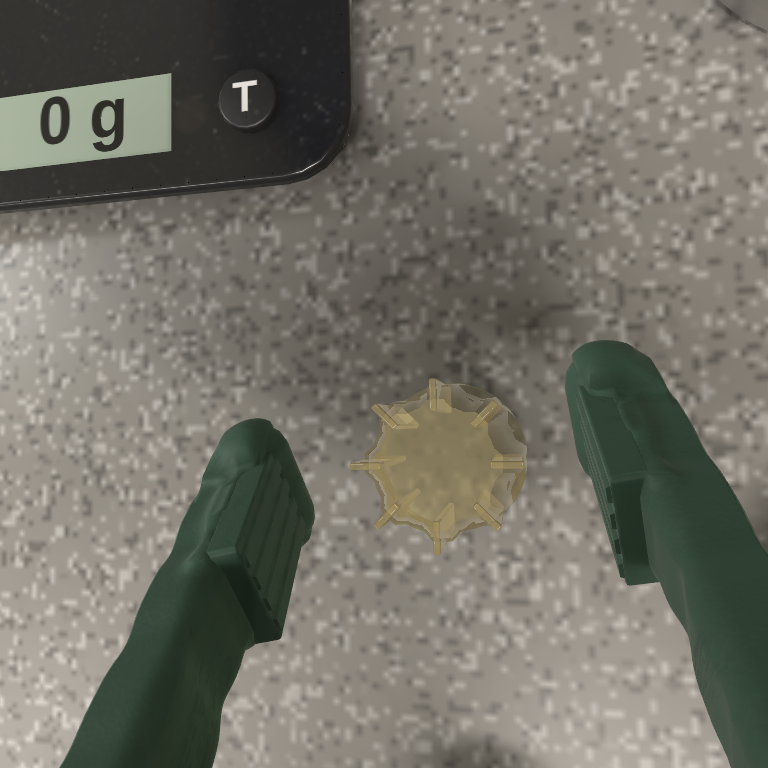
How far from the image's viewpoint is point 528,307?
0.183 meters

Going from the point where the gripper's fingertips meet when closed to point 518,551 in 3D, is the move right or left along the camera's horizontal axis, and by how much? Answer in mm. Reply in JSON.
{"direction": "right", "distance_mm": 28}

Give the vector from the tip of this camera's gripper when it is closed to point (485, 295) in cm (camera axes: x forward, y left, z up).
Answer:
(5.1, -2.0, 3.9)

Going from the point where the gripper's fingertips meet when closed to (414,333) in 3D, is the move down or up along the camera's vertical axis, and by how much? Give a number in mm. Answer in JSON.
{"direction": "up", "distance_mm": 28}

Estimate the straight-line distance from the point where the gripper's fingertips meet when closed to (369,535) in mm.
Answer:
64

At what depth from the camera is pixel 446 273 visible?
0.620 ft

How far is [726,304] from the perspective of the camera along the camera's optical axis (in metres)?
0.173

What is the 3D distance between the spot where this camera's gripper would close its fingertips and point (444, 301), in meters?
0.066

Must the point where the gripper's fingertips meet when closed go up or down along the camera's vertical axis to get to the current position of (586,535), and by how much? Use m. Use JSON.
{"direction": "down", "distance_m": 0.029}

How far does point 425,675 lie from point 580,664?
4.3 centimetres

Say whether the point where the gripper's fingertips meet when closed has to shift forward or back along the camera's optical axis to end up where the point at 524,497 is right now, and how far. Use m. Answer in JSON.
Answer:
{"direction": "forward", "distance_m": 0.046}

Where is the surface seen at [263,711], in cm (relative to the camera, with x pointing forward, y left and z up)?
(19.2, 3.6, -9.9)

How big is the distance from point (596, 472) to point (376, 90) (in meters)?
0.145

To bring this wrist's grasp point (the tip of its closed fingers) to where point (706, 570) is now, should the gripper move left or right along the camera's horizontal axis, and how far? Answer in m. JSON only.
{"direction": "right", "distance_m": 0.028}

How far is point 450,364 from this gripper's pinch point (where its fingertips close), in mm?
56

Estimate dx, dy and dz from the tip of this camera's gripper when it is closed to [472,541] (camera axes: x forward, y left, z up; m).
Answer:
(0.048, -0.015, -0.032)

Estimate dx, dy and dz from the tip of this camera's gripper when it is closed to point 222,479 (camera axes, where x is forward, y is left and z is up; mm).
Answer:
(-9, 42, -6)

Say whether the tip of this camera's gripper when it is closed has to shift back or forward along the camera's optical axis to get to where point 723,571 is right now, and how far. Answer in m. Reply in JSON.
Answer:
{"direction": "back", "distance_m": 0.061}

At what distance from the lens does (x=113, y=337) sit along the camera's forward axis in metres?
0.210

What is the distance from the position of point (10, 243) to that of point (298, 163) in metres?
0.113
